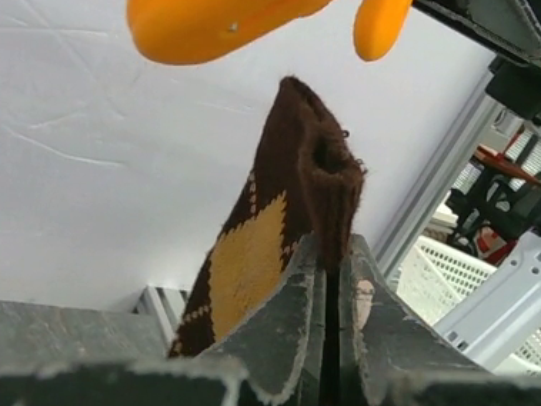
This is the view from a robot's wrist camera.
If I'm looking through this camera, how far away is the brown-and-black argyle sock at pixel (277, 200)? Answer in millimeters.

Its depth is about 156 millimeters.

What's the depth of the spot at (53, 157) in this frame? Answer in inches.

22.6 inches.

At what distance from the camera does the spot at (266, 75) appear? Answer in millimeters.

Looks like 617 millimeters.

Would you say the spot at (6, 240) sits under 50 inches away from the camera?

Yes

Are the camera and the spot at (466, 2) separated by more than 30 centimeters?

No

